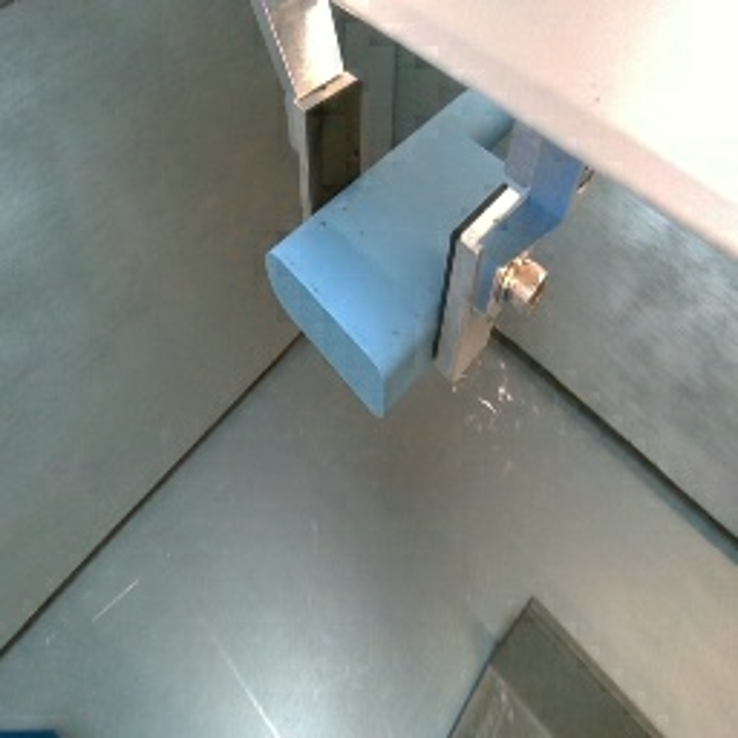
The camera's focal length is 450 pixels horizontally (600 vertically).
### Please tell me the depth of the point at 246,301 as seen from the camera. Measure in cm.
31.9

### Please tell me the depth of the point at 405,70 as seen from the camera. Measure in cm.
36.9

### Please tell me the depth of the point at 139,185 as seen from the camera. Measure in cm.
27.6

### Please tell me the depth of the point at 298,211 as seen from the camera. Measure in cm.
33.4

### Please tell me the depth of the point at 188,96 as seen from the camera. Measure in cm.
28.6

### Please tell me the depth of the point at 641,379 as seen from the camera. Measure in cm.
29.9

